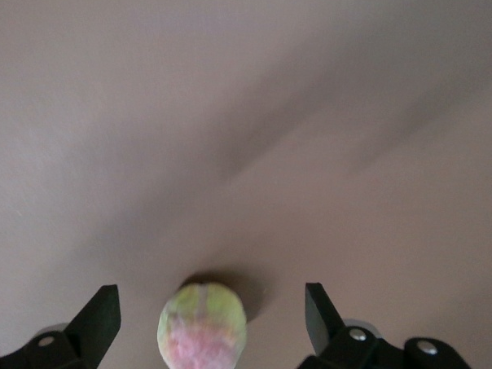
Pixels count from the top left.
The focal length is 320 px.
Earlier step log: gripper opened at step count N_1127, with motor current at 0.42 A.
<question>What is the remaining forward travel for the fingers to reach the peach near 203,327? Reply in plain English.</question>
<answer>Around 2.1 inches to go.</answer>
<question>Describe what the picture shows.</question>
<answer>A rounded yellow-green and pink object sits between two black gripper fingers against a plain, shadowed greyish-beige surface.</answer>
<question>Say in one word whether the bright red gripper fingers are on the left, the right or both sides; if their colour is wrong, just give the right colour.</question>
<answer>Black</answer>
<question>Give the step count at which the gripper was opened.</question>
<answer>Step count N_1127</answer>
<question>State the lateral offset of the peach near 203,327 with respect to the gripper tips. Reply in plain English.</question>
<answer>Around 0.4 inches left.</answer>
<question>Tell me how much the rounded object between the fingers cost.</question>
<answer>The photo can't show what it cost.</answer>
